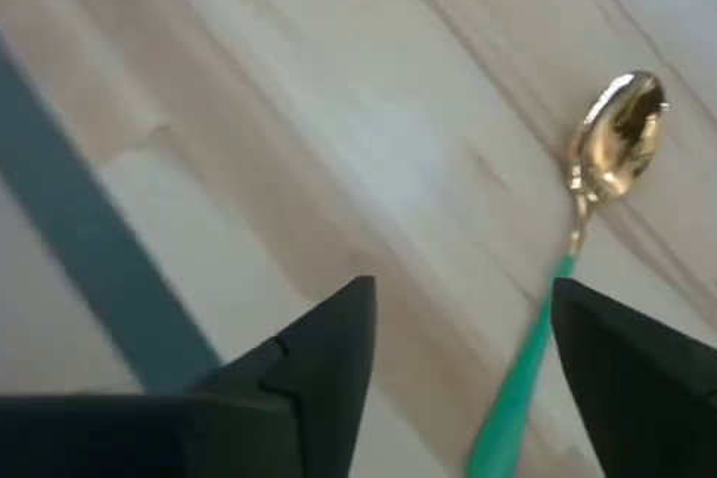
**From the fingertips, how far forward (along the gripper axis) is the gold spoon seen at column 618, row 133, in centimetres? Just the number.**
7.8

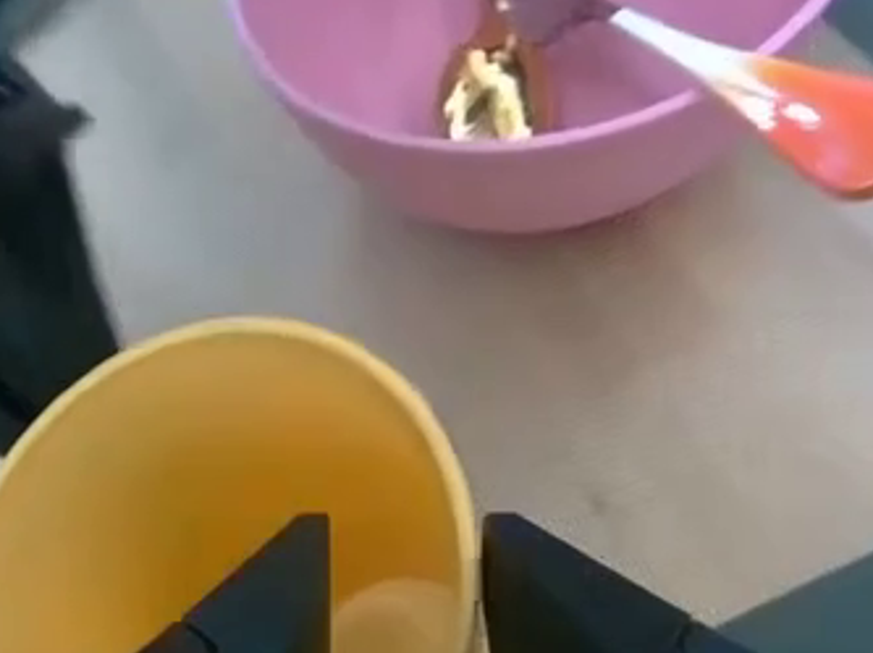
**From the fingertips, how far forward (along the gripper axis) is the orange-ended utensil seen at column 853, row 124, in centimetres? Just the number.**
3.8

